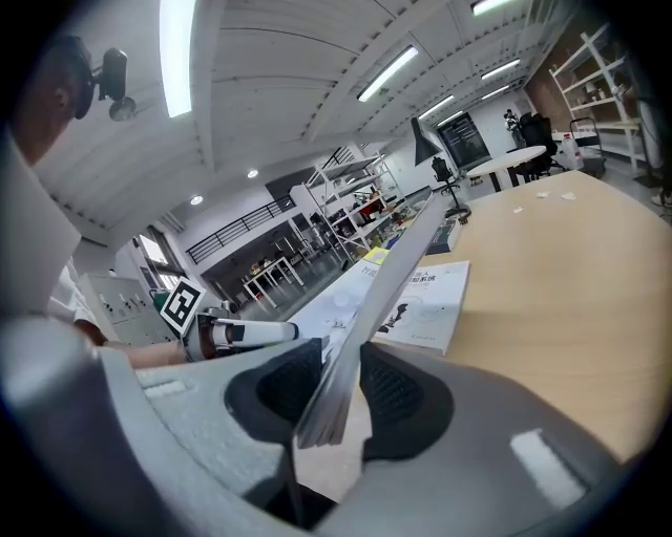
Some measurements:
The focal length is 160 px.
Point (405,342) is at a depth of twenty-seven centimetres.
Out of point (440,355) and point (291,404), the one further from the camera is point (440,355).
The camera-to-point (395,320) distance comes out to thirty-three centimetres.
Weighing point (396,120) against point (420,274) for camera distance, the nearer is point (420,274).
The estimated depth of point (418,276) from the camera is forty-two centimetres.
